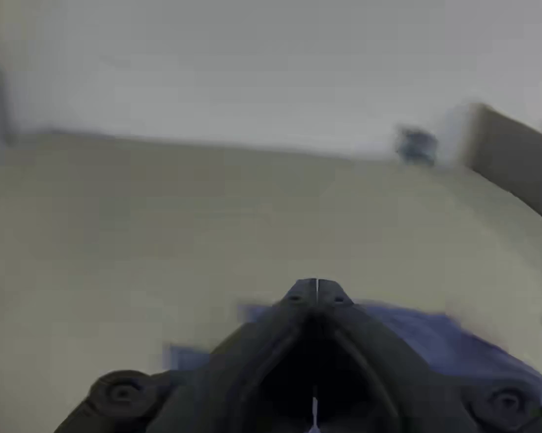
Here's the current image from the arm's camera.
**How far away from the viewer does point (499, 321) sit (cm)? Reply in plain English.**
Point (499, 321) lies at roughly 41.0 cm from the camera.

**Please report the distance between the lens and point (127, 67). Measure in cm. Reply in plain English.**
Looking through the camera, point (127, 67) is about 83.2 cm away.

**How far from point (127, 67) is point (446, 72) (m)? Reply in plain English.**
The distance of point (446, 72) from point (127, 67) is about 1.329 m.

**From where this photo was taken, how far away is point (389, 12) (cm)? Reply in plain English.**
Point (389, 12) lies at roughly 79.4 cm from the camera.

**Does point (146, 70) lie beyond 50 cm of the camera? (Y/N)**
Y

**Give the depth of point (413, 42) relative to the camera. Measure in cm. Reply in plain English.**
Point (413, 42) appears at a camera distance of 86.8 cm.

